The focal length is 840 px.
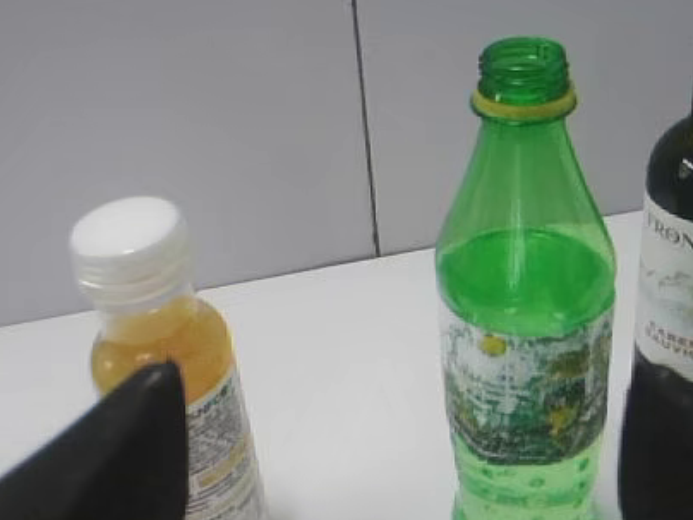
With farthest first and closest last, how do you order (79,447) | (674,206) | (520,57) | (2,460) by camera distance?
(2,460) > (674,206) > (520,57) > (79,447)

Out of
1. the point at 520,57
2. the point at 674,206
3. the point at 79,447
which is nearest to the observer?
the point at 79,447

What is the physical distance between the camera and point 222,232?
0.547 metres

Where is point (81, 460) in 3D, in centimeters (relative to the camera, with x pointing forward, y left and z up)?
(9.2, 2.8, -2.1)

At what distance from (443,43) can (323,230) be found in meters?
0.148

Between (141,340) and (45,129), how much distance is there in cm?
23.7

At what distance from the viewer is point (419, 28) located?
19.11 inches

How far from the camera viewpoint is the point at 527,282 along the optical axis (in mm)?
255

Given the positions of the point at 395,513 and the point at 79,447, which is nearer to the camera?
the point at 79,447

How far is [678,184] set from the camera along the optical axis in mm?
321

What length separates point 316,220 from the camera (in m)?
0.556

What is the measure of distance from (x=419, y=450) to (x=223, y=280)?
0.200 m

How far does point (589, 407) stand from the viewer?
0.930 feet

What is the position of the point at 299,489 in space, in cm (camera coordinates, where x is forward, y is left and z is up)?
(41.3, 2.2, -10.9)

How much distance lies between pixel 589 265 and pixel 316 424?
22.6 cm

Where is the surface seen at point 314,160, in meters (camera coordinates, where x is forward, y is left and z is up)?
(0.529, 0.020, 0.063)

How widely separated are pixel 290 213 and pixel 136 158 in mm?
103

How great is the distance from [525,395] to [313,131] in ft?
0.929

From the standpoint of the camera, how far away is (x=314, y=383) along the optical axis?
472mm

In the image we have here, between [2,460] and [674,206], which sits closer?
[674,206]

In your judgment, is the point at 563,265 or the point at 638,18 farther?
the point at 638,18

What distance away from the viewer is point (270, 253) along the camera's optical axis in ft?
1.848

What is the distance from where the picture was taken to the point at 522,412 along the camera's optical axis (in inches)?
10.99
